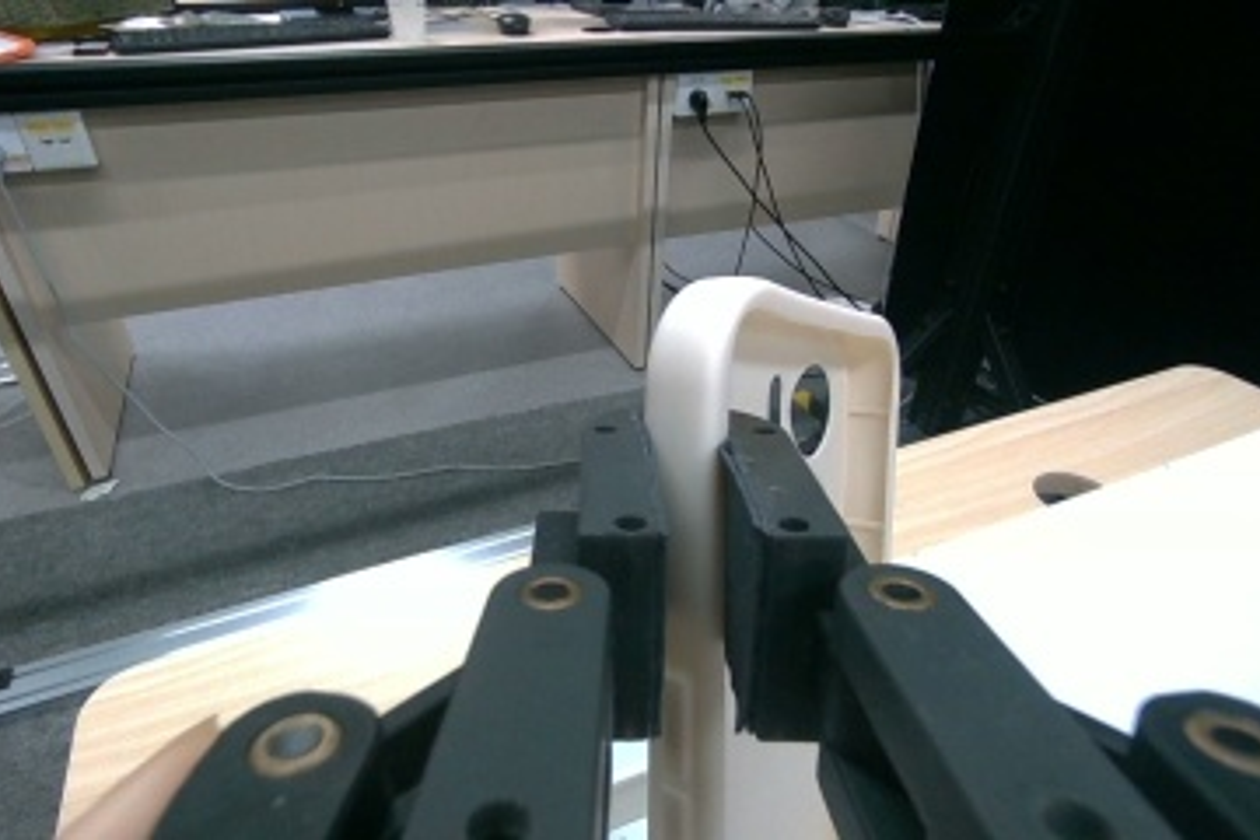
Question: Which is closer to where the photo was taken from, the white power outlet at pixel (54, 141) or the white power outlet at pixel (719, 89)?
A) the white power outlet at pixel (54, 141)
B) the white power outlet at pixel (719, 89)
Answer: A)

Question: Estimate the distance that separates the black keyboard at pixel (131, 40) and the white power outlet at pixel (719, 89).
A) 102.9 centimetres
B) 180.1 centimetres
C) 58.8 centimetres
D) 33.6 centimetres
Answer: A)

